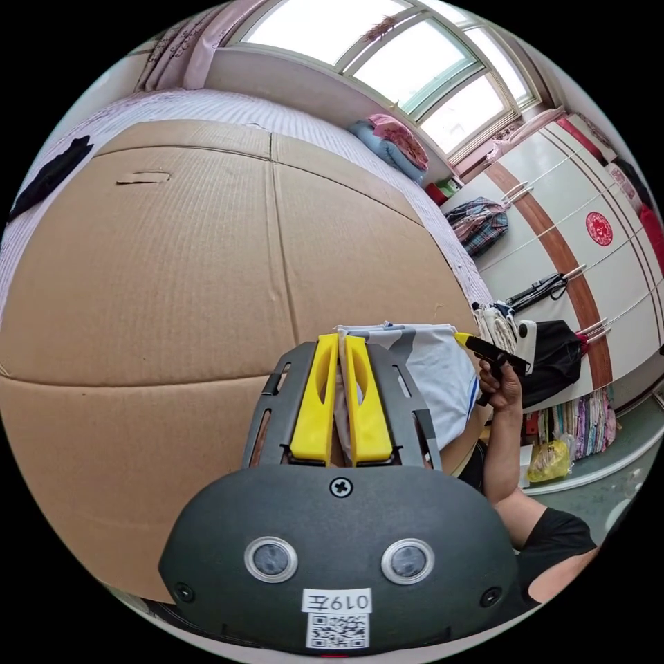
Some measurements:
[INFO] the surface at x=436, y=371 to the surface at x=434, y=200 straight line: 305.4 centimetres
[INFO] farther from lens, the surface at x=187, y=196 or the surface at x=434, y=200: the surface at x=434, y=200
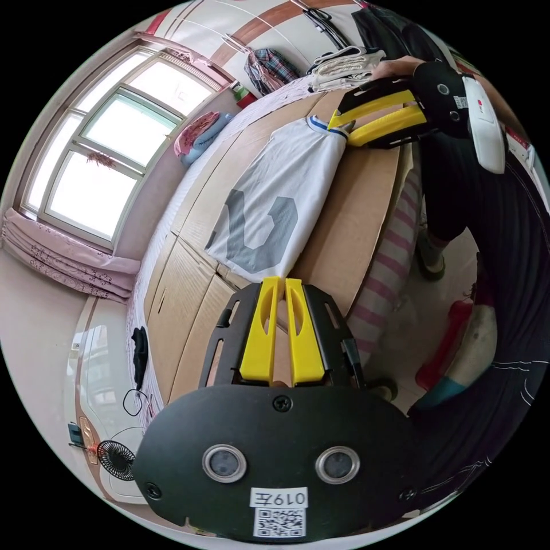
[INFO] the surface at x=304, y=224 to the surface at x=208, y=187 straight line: 69.6 centimetres
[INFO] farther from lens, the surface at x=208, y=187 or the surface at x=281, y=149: the surface at x=208, y=187
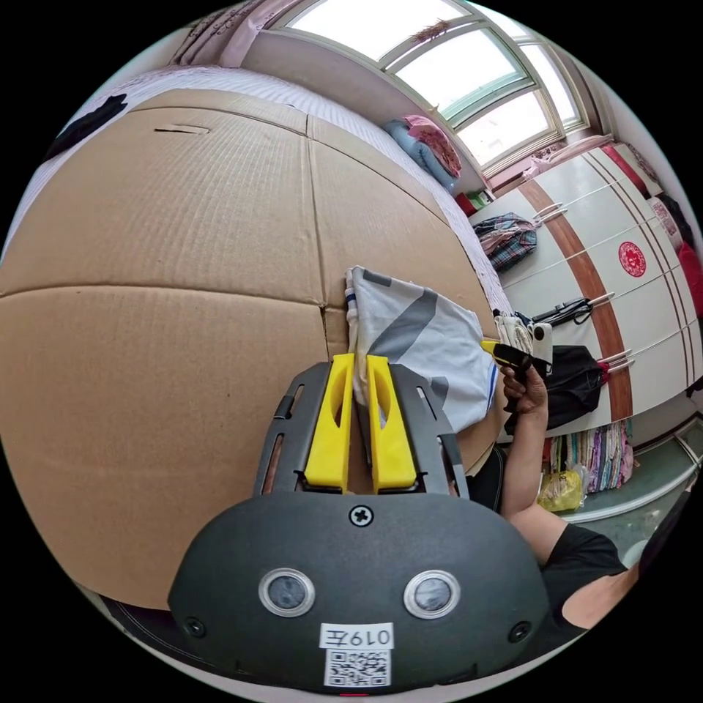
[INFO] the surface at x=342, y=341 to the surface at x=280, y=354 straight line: 8.0 centimetres
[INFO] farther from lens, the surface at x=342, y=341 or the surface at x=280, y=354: the surface at x=342, y=341
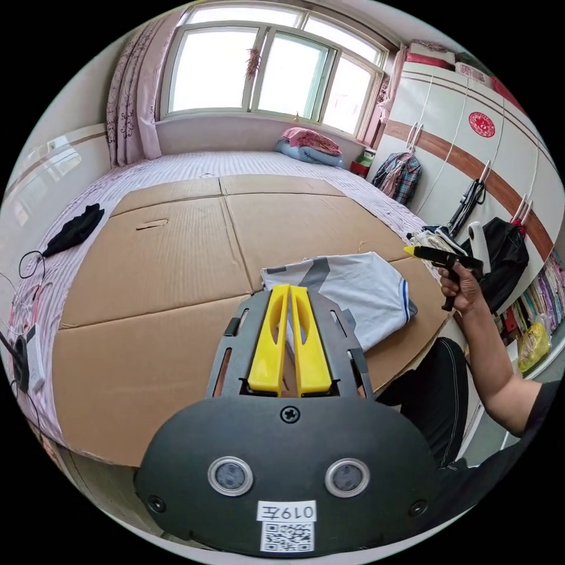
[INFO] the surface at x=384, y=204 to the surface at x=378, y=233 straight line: 77.5 centimetres
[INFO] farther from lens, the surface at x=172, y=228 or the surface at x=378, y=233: the surface at x=378, y=233
